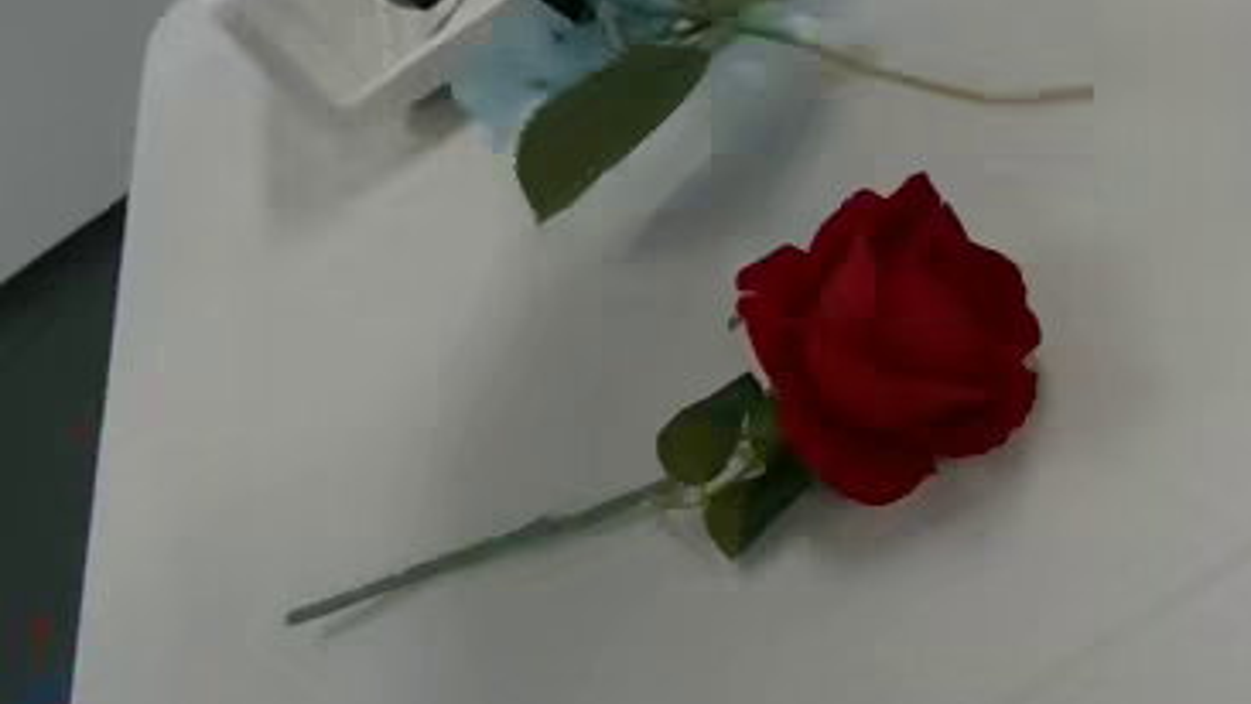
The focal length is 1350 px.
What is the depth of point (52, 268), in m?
2.634
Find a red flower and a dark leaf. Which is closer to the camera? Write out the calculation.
Red flower: pixel (897, 340), depth ≈ 39.6 cm
Dark leaf: pixel (736, 517), depth ≈ 44.1 cm
Compare the depths: 39.6 < 44.1
Closer to the camera: red flower
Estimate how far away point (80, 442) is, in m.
2.162
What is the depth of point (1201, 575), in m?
0.361
